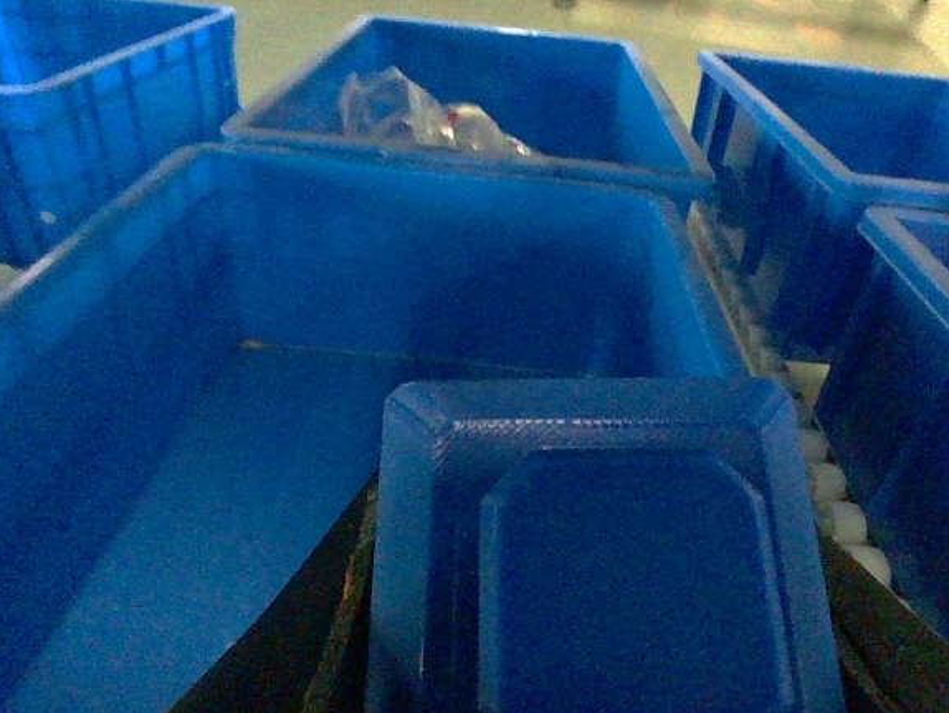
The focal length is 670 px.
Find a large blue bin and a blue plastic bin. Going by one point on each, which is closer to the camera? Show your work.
Large blue bin: pixel (609, 536), depth ≈ 6.5 cm
Blue plastic bin: pixel (807, 143), depth ≈ 54.9 cm
Depths: 6.5 < 54.9
Answer: large blue bin
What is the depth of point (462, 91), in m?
0.884
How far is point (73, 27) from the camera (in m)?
0.856
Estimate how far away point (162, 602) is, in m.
0.354
